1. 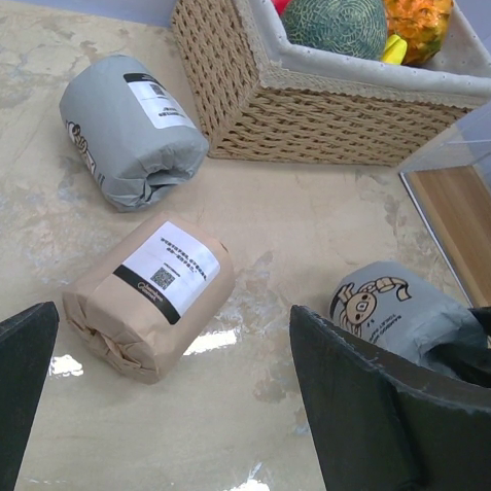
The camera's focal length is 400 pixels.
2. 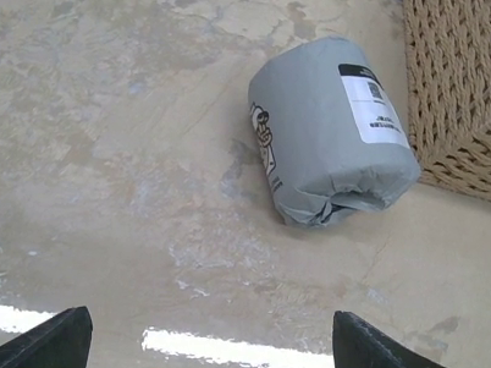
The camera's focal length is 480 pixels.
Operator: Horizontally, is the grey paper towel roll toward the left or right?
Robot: right
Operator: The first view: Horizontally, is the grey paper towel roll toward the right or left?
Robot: left
